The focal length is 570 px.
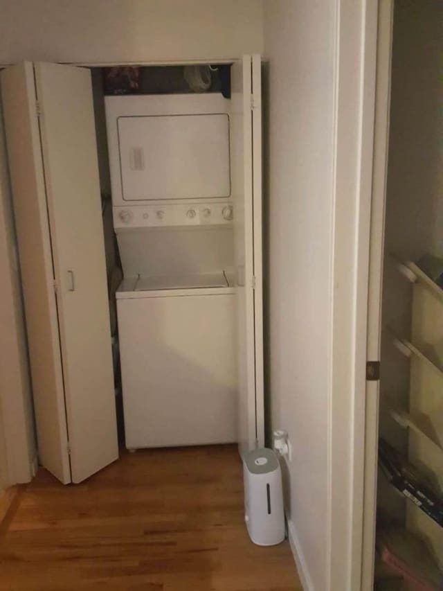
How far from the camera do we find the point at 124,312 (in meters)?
2.79

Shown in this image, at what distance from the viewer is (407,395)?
6.55 ft

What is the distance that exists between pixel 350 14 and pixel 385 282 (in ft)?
2.99

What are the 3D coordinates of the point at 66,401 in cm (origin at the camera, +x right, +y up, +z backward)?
(-70, -48, -257)

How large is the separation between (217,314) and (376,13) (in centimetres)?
175

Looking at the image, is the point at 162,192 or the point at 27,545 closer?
the point at 27,545

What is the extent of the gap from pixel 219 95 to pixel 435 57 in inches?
45.4

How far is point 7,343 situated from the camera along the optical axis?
259 centimetres

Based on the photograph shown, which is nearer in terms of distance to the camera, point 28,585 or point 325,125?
point 325,125

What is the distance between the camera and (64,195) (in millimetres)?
2400

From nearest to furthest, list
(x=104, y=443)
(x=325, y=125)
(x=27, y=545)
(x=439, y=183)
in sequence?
(x=325, y=125) < (x=439, y=183) < (x=27, y=545) < (x=104, y=443)

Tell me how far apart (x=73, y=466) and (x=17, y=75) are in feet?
5.68

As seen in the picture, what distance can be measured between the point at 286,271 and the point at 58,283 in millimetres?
1016

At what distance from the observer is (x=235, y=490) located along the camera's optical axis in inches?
103

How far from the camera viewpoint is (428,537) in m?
1.92

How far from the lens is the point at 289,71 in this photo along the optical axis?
189 cm

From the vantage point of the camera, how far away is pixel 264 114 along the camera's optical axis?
95.7 inches

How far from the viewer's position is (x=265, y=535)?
2.22 meters

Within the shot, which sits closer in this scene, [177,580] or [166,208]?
[177,580]

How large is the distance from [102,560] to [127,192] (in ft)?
5.39

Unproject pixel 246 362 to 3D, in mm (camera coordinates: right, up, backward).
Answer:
(111, -296, -2490)

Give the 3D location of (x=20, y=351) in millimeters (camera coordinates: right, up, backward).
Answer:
(-935, -261, -2631)

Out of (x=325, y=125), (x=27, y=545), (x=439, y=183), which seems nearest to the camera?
(x=325, y=125)
